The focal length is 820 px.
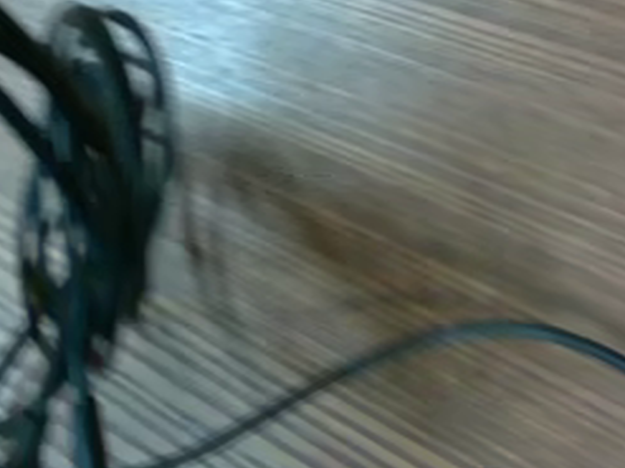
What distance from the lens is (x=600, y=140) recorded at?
0.22 m

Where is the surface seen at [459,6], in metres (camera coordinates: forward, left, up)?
(0.235, -0.039, 0.063)

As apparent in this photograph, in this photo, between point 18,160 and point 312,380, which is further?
point 18,160

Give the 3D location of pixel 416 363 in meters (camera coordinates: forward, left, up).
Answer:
(0.233, -0.027, -0.035)

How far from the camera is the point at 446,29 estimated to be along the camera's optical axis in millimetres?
235

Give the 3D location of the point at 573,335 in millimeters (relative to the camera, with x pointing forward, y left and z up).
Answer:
(219, -64, -25)

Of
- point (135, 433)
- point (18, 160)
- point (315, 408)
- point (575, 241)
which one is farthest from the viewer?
point (18, 160)

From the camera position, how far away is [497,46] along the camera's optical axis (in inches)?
9.08

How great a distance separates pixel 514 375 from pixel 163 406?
0.11 metres

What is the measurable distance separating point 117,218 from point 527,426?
119mm

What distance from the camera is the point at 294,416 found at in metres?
0.24

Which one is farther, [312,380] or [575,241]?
[312,380]

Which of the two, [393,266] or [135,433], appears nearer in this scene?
[393,266]

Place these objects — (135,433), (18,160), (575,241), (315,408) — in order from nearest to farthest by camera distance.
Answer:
(575,241) < (315,408) < (135,433) < (18,160)

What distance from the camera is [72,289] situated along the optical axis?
17.3 centimetres

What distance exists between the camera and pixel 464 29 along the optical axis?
0.23 m

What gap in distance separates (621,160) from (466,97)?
0.137ft

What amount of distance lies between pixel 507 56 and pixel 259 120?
2.88 inches

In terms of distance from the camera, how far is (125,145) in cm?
18.1

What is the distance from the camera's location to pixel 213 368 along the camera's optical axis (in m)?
0.25

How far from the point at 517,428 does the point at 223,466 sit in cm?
8.6

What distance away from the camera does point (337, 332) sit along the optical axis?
241 millimetres

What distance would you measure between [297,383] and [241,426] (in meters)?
0.02
